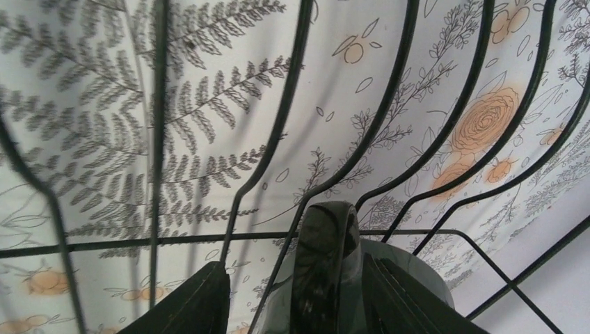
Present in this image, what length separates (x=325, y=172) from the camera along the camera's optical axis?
141mm

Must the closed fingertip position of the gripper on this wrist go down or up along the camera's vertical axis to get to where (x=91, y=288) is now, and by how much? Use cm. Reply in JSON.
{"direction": "down", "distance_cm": 2.3}

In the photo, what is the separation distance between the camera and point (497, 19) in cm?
11.5

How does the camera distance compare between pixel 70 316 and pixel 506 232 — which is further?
pixel 506 232

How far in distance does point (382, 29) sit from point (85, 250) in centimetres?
14.8

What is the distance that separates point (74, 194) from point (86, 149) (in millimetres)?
21

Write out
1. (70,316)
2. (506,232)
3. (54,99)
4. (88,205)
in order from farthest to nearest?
(506,232)
(70,316)
(88,205)
(54,99)

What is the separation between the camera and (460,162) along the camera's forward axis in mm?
171

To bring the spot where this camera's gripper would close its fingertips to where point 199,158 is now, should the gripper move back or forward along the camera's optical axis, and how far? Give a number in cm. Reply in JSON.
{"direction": "forward", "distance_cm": 1.9}

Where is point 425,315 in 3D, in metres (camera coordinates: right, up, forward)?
(0.027, -0.030, 0.061)

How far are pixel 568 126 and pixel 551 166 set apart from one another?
4.2 cm

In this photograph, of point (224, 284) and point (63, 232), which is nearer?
point (224, 284)

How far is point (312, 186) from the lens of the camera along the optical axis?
0.145m

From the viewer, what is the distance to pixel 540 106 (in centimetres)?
15.9

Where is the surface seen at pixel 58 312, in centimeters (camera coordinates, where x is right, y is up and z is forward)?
(-11.8, -7.0, 14.6)

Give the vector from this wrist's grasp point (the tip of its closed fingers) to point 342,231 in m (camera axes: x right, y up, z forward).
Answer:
(0.013, 0.014, 0.004)

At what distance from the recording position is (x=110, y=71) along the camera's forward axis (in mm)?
85

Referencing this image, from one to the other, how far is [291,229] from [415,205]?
0.082 meters

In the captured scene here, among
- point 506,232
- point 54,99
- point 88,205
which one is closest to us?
point 54,99

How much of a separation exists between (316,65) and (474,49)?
69mm

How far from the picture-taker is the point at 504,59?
0.129 metres

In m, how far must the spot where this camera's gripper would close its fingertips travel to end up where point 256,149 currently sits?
0.052

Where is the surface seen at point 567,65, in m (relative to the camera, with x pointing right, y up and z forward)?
(0.133, 0.051, 0.145)

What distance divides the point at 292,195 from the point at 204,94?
0.066 metres

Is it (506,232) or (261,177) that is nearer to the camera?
(261,177)

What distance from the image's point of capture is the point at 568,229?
0.816 ft

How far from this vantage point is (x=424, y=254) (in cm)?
23.8
